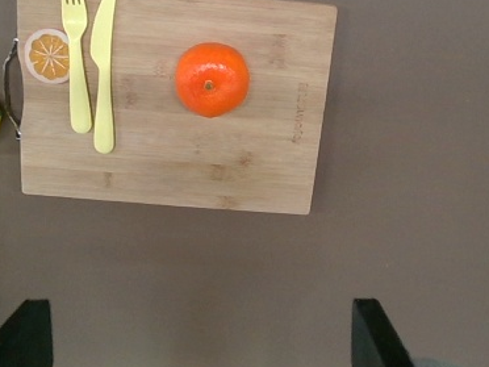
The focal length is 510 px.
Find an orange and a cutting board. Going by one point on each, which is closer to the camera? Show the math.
Orange: at (212, 73), depth: about 48.4 cm
Cutting board: at (247, 158), depth: about 57.0 cm
Comparison: 48.4 < 57.0
Closer to the camera: orange
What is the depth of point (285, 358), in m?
0.652
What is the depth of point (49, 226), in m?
0.598
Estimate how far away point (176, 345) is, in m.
0.644
